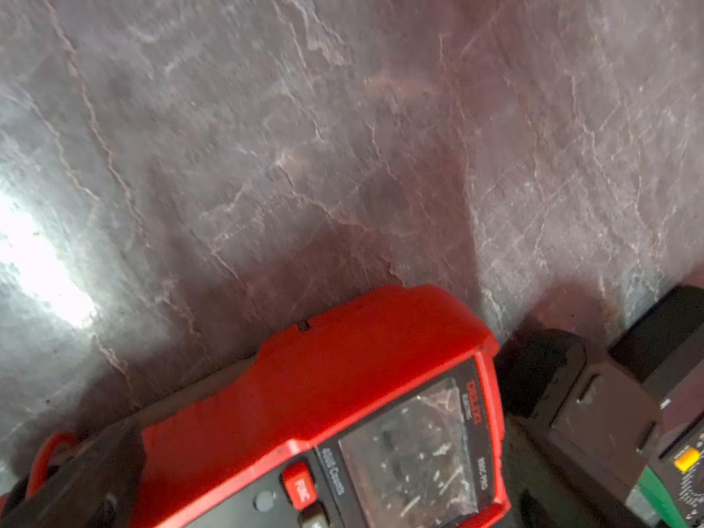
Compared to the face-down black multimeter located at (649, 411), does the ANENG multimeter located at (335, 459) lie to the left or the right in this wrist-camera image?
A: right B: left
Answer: B
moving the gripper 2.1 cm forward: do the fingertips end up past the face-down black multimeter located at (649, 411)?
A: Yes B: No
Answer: B
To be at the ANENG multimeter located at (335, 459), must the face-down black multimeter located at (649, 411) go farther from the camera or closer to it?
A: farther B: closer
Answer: B
